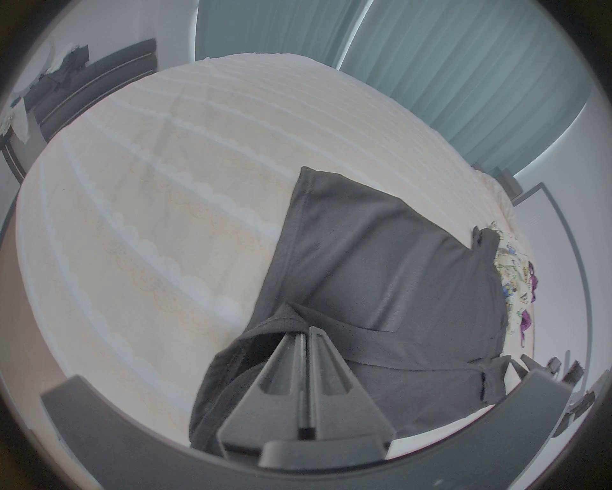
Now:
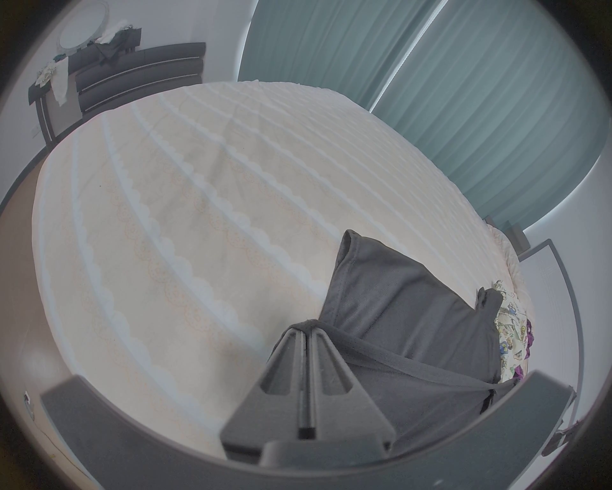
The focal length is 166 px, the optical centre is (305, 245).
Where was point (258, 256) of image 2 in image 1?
[201, 207]
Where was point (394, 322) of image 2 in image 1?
[370, 260]
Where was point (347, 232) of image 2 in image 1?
[301, 169]
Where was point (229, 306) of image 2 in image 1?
[172, 261]
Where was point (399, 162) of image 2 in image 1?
[369, 109]
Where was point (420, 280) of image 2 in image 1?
[400, 215]
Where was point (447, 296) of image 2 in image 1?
[434, 233]
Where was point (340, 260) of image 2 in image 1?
[294, 198]
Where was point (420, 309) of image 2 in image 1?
[404, 245]
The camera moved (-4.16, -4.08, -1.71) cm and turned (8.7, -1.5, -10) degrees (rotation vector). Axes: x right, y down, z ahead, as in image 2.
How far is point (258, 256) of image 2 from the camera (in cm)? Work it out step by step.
Same point in image 1: (201, 207)
Lens distortion: too large to triangulate
Depth ≈ 16.4 cm
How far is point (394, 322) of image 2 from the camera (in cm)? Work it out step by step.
Same point in image 1: (370, 260)
Lens distortion: too large to triangulate
Depth ≈ 17.2 cm
